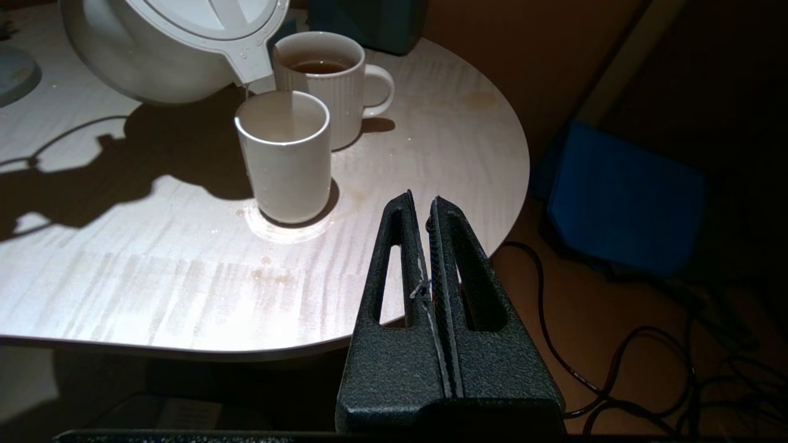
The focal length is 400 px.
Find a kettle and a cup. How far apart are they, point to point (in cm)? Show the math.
Kettle: at (168, 50), depth ≈ 24.3 cm
Cup: at (332, 53), depth ≈ 41.6 cm
Difference in the image plane ≈ 10.4 cm
Depth difference = 41.6 - 24.3 = 17.3 cm
Total distance = √(difference in the image plane² + depth difference²) = √(10.4² + 17.3²) = 20.2 cm
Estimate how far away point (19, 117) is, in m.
0.437
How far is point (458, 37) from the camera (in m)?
0.694
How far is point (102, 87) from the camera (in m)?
0.488
